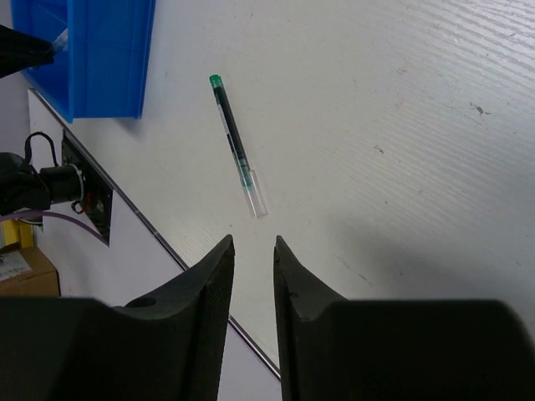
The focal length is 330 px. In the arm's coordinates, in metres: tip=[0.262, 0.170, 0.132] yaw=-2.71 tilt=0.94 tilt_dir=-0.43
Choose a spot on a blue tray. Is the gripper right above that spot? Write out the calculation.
Blue tray: at (94, 79)
Going straight down, the gripper lands at: (370, 200)
Offset right in the picture ≈ -0.297 m
Offset up in the picture ≈ 0.104 m
Picture right, in the arm's axes = (cos(yaw), sin(yaw)) = (cos(-2.71), sin(-2.71)) = (-0.908, -0.418)
Picture up, in the arm's axes = (-sin(yaw), cos(yaw)) = (0.418, -0.908)
Move = offset right * picture right + offset up * picture up = -0.297 * (-0.908, -0.418) + 0.104 * (0.418, -0.908) = (0.313, 0.030) m
New position = tip + move = (0.262, 0.170) + (0.313, 0.030) = (0.575, 0.200) m
Length of the move = sqrt(0.313^2 + 0.030^2) = 0.314 m
Lined up (within 0.02 m)? 0.314 >= 0.02, so no
